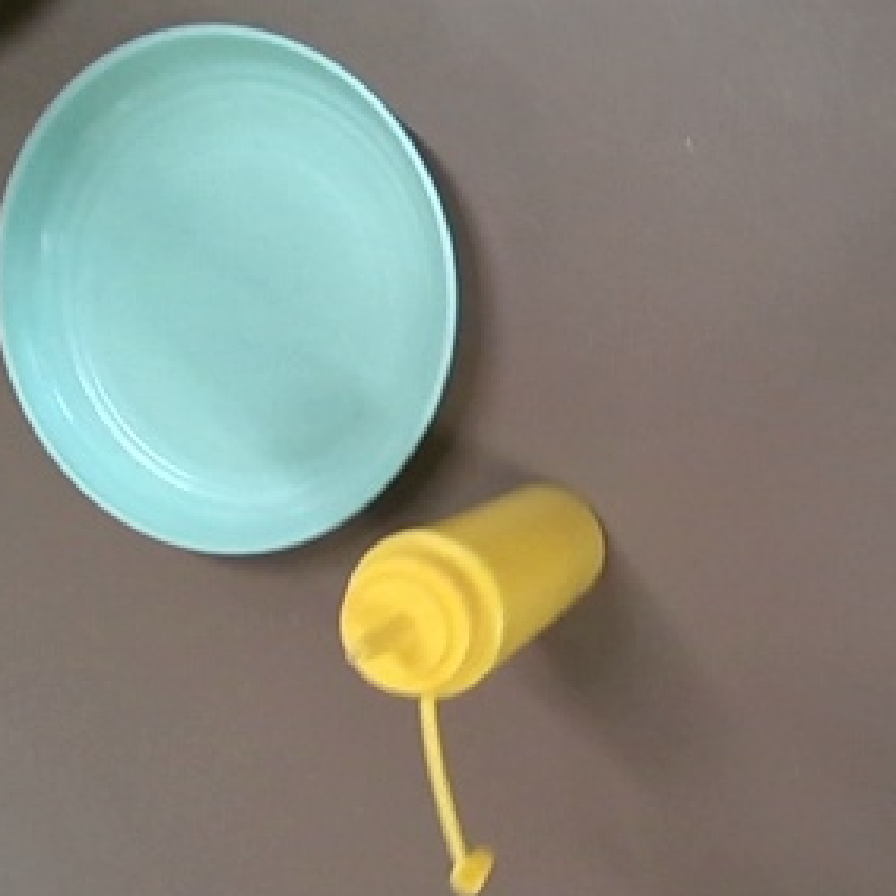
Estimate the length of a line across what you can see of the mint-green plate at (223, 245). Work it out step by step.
Actual size ≈ 19.8 cm
Edges: (224, 26), (224, 552)
Apparent size = 552 - 26 = 526 px
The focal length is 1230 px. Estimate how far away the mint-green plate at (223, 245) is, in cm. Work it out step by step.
Distance from the camera = focal length × actual size / apparent size = 1230 × 19.8 / 526 = 46.3 cm
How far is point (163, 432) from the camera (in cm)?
50.8
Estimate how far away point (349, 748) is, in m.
0.516
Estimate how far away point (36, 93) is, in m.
0.505
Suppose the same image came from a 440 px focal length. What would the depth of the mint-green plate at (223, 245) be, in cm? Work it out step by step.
Distance from the camera = focal length × actual size / apparent size = 440 × 19.8 / 526 = 16.6 cm
